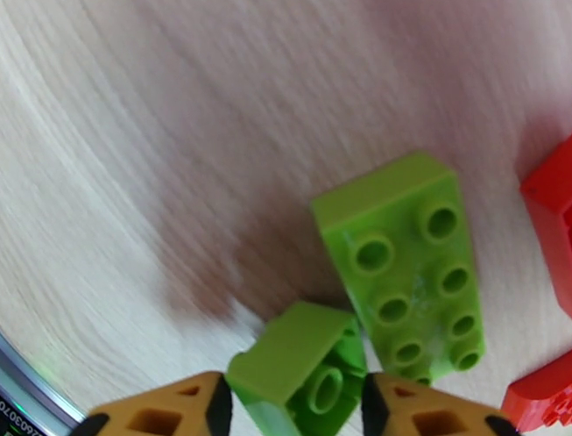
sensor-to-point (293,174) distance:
8.9 cm
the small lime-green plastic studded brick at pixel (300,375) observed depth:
8.0 cm
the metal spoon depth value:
Not found
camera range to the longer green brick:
7.8 cm
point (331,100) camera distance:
8.2 cm
